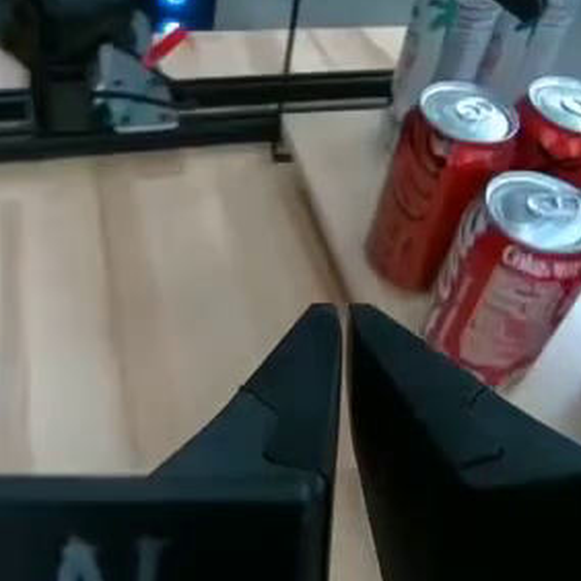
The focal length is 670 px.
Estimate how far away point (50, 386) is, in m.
0.398
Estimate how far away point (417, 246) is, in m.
0.394
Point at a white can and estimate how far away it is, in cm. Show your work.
Position in the image: (452, 21)
Edges: (399, 51), (476, 75)
Apparent size = sqrt((476 - 399)**2 + (75 - 51)**2) = 81 px
Actual size ~ 5.6 cm
Distance from the camera = focal length * actual size / apparent size = 670 * 5.6 / 81 = 46.3 cm
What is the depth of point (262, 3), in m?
2.498
